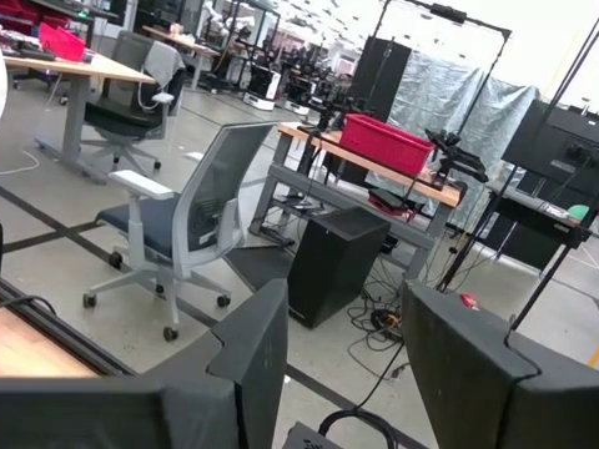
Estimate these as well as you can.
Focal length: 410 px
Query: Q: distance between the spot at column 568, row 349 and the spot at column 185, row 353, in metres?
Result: 3.749 metres
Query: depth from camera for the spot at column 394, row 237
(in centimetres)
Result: 262.2 centimetres
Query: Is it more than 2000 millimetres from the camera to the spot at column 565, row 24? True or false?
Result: true
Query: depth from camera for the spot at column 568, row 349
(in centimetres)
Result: 303.0 centimetres
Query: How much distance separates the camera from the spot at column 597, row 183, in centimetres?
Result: 207.2 centimetres
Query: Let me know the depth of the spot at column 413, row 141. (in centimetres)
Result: 240.6 centimetres
